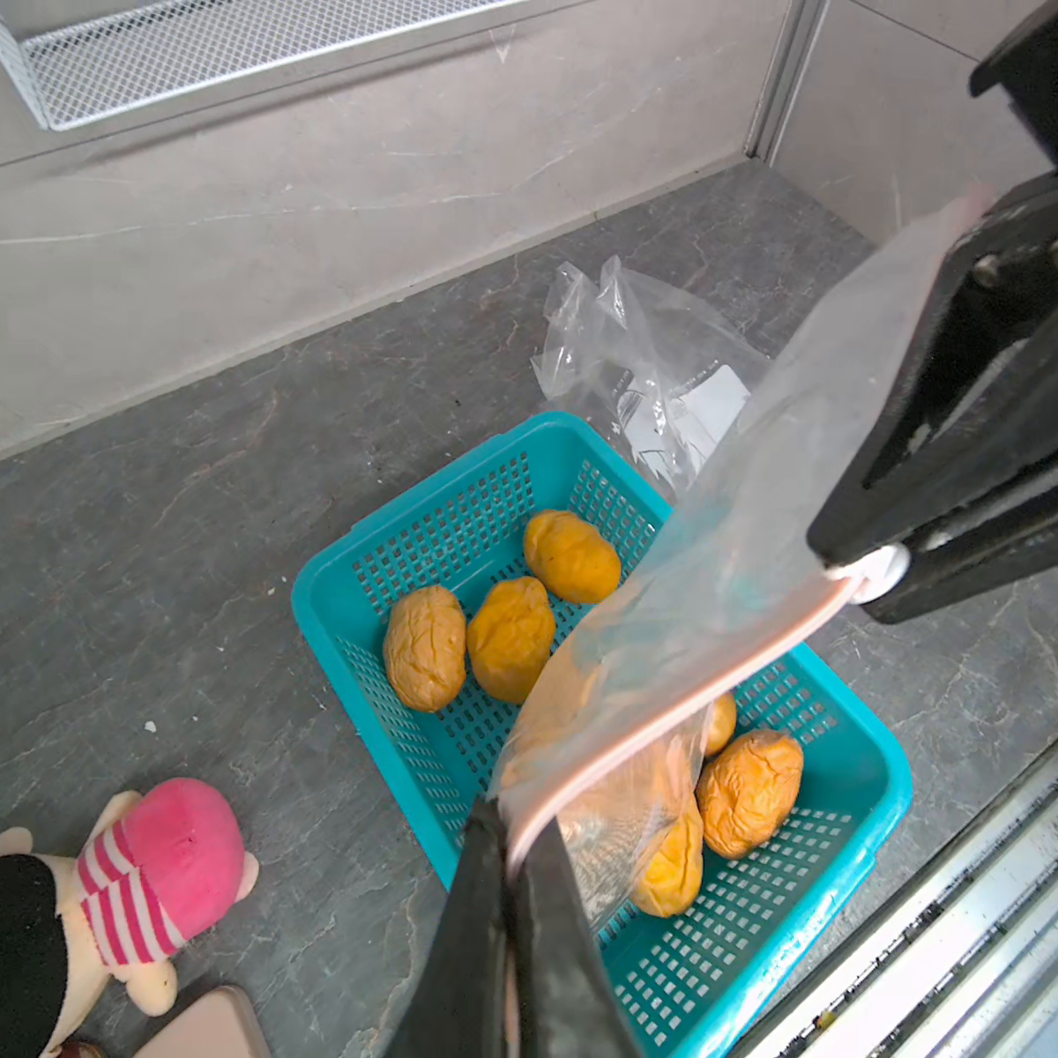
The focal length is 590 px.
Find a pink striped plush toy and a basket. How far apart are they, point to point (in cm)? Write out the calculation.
Pink striped plush toy: at (18, 938), depth ≈ 34.0 cm
Basket: at (695, 967), depth ≈ 33.2 cm
Gap in the image plane ≈ 38.7 cm
Depth gap = 34.0 - 33.2 = 0.8 cm
Straight-line distance = √(gap in the image plane² + depth gap²) = √(38.7² + 0.8²) = 38.7 cm
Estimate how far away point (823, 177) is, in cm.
84.0
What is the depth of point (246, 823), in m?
0.43
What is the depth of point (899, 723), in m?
0.47
